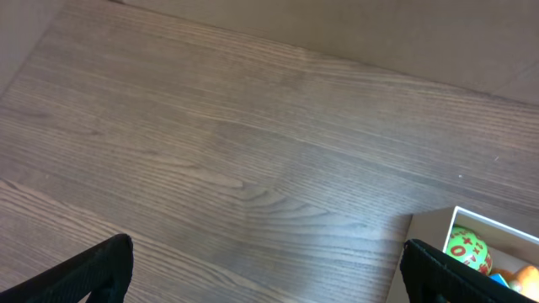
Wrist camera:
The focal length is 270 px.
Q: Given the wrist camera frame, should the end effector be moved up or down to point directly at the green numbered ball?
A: down
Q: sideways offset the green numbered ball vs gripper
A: 223 millimeters to the right
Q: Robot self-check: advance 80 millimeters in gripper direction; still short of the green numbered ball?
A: yes
